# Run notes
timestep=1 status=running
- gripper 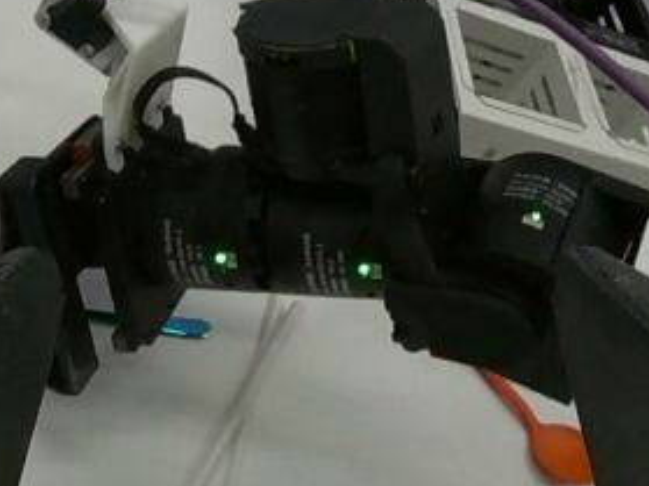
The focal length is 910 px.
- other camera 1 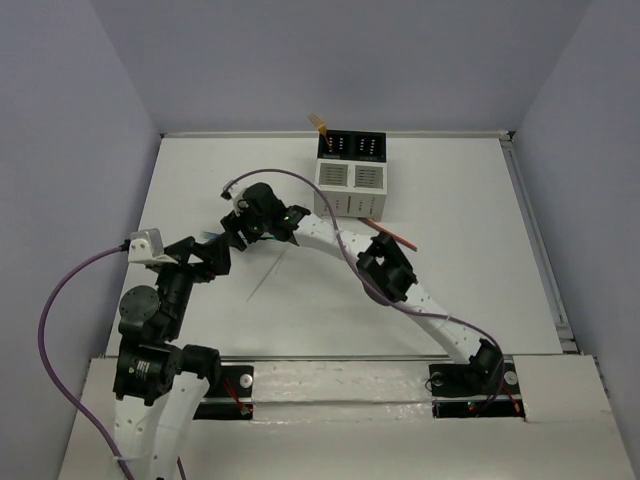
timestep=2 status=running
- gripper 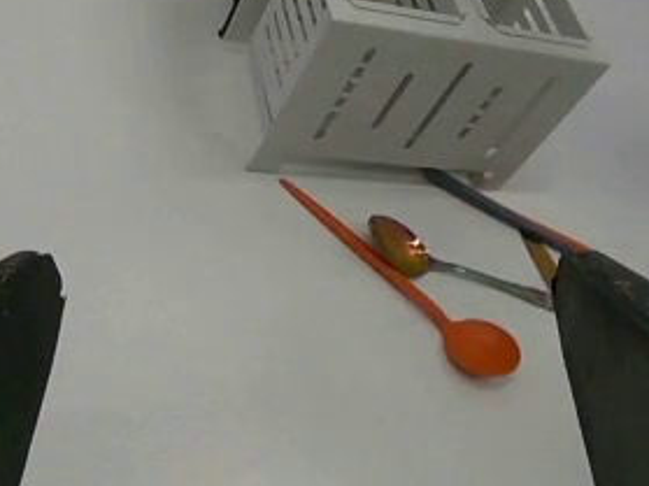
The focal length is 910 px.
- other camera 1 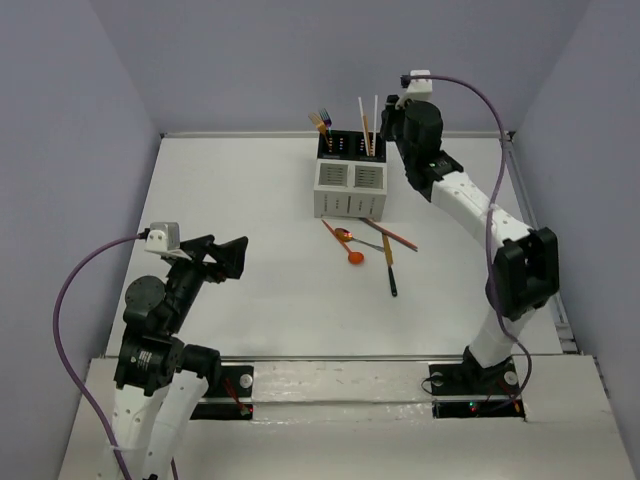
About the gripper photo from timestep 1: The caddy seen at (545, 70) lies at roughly 56cm from the camera.
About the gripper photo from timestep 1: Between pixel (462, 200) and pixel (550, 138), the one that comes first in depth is pixel (462, 200).
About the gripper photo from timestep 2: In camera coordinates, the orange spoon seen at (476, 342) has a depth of 53cm.
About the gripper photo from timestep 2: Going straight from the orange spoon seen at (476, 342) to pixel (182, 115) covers 22cm.
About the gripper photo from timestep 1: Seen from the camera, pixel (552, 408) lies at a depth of 56cm.
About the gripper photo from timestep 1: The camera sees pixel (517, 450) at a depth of 53cm.
